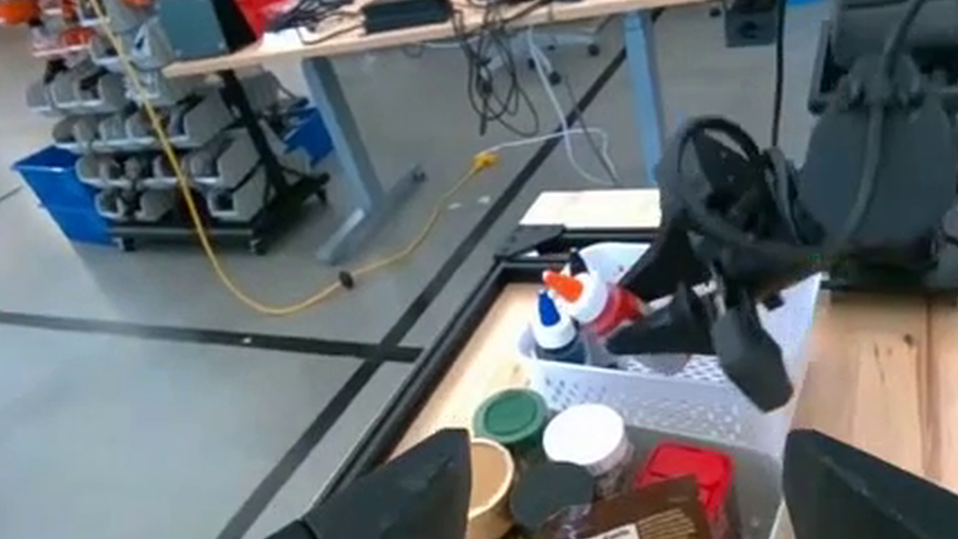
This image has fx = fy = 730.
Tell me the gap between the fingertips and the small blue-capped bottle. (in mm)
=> Approx. 396 millimeters.
